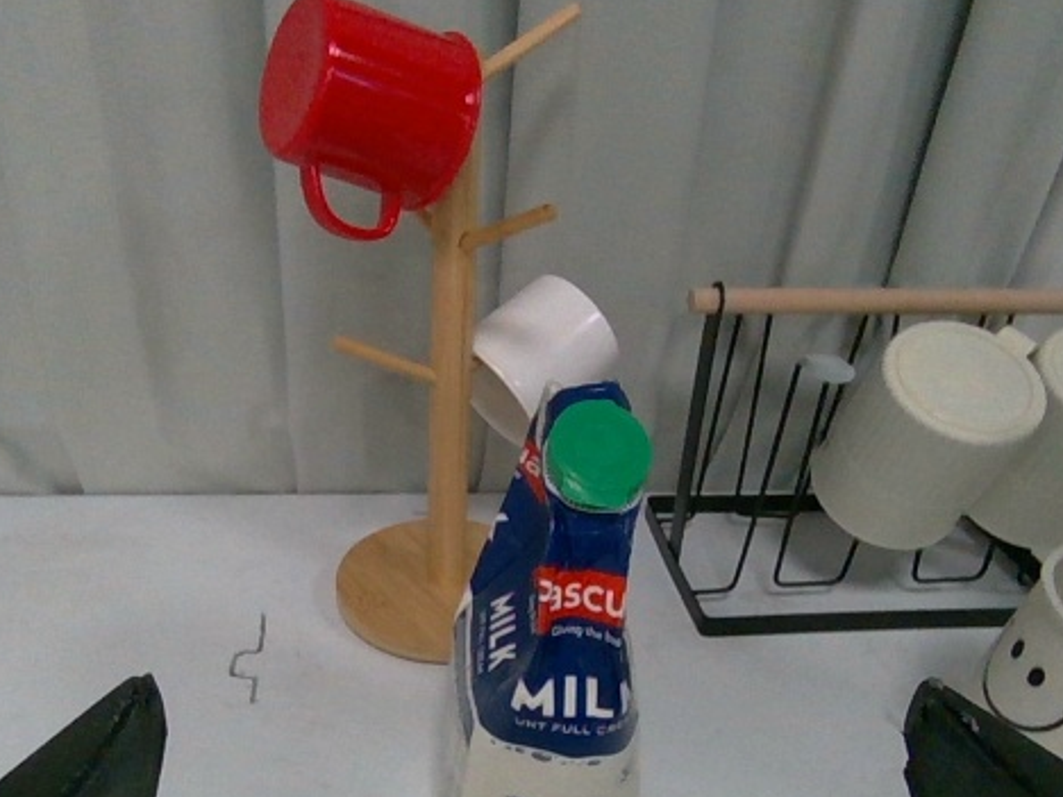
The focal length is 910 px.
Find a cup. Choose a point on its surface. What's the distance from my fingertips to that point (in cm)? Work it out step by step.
Where the fingertips would meet: pixel (516, 686), depth ≈ 10.2 cm
Cup: pixel (369, 94), depth ≈ 34.5 cm
Ahead = object depth − fingertip depth = 34.5 − 10.2 = 24.3 cm
Right of the fingertips ≈ -3.5 cm
Down from the fingertips ≈ -17.5 cm
Straight-line distance = √(ahead² + right² + down²) = √(24.3² + (-3.5)² + (-17.5)²) = 30.1 cm
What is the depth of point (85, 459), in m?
0.598
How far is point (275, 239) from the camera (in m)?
0.510
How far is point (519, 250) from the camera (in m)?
0.508
